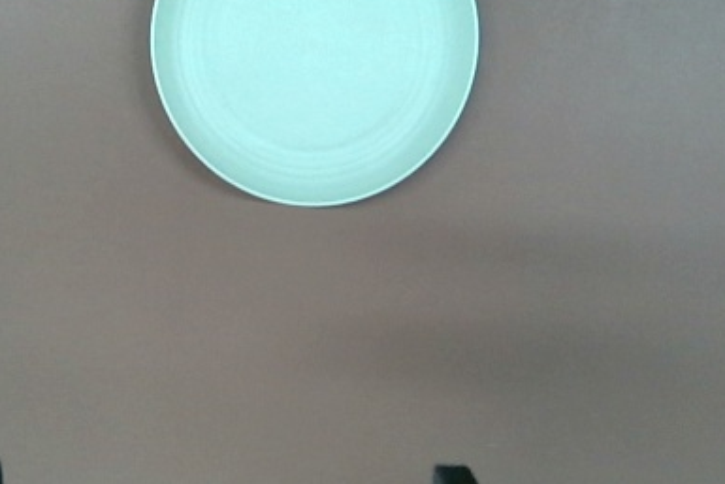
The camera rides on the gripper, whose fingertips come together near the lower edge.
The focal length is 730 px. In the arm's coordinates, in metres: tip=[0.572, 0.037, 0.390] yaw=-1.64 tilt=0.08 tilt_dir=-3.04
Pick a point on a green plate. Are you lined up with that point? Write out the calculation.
Green plate: at (317, 36)
Spot straight below the gripper: (245, 197)
Error right in the image ≈ 0.053 m
Error up in the image ≈ 0.116 m
Image right, in the arm's axes = (cos(yaw), sin(yaw)) = (cos(-1.64), sin(-1.64)) = (-0.069, -0.998)
Image up, in the arm's axes = (-sin(yaw), cos(yaw)) = (0.998, -0.069)
Move = error right * image right + error up * image up = 0.053 * (-0.069, -0.998) + 0.116 * (0.998, -0.069) = (0.112, -0.061) m
Goal = tip + move = (0.572, 0.037) + (0.112, -0.061) = (0.684, -0.024) m
Distance to move = sqrt(0.112^2 + (-0.061)^2) = 0.128 m
Lined up (within 0.02 m)? 0.128 >= 0.02, so no
